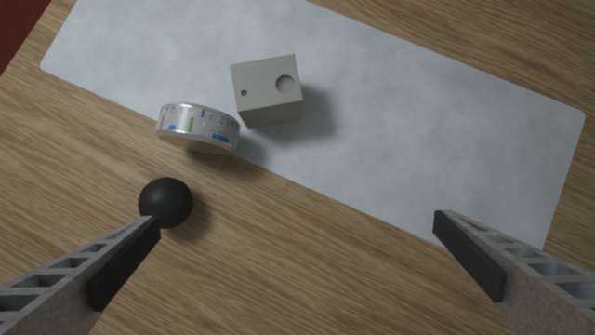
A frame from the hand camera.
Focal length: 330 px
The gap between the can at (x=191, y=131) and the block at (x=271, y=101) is 0.5 cm.
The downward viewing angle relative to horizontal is 81°.
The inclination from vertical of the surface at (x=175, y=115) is 74°.
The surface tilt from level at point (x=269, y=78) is 0°.
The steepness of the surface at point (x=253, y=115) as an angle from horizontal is 90°.
